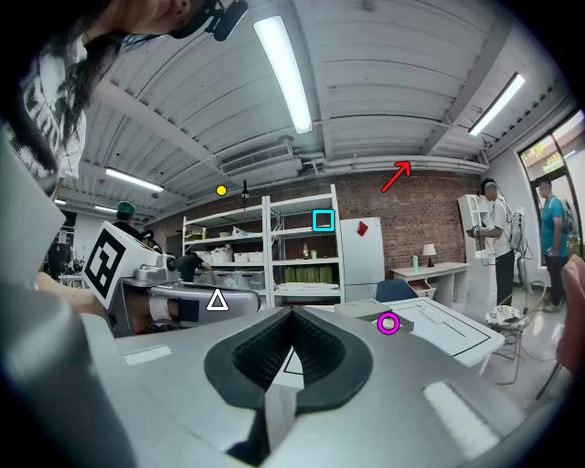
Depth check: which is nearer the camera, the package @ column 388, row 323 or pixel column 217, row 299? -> Pixel column 217, row 299.
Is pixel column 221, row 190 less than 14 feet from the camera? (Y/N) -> Y.
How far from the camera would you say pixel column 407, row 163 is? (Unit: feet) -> ~6.0 feet.
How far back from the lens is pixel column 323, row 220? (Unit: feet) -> ~8.0 feet.
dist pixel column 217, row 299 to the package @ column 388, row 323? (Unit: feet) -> ~2.2 feet.
